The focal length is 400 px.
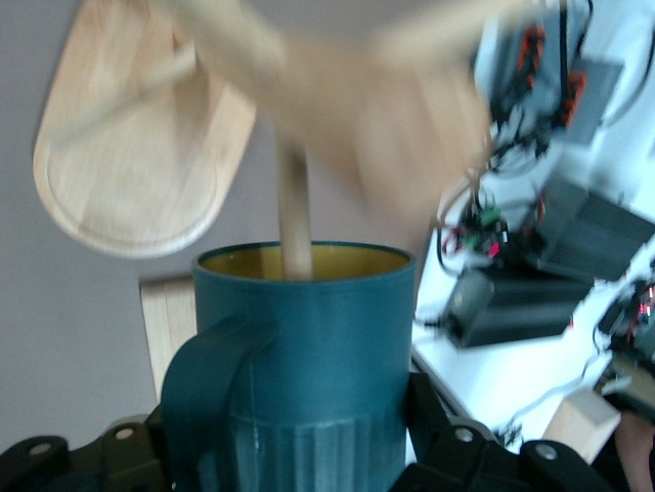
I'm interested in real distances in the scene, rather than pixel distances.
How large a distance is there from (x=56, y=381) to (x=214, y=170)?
10.26 inches

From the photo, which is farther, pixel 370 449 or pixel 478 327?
pixel 478 327

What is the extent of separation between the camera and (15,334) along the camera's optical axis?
1.120ft

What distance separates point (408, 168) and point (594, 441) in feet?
3.881

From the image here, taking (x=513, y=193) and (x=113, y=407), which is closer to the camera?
(x=113, y=407)

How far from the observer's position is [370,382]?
0.386ft

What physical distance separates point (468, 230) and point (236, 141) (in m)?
0.311

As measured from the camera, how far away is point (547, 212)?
1.763 feet

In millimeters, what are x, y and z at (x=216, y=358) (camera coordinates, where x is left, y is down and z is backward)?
(27, 25, -93)

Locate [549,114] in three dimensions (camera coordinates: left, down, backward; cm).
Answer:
(-24.6, -15.3, -44.3)

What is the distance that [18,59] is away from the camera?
0.836ft

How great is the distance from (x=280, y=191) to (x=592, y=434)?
1.132 meters

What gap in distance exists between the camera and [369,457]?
0.406 ft

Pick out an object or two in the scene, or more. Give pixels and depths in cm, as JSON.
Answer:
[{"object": "wooden peg", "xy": [295, 211], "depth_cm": 12.3}, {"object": "cup", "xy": [307, 338], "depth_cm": 10.6}]

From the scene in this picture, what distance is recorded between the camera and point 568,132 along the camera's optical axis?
17.80 inches

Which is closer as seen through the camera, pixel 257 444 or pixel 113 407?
pixel 257 444

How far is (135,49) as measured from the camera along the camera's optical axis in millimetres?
268

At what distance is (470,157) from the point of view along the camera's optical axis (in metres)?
0.064
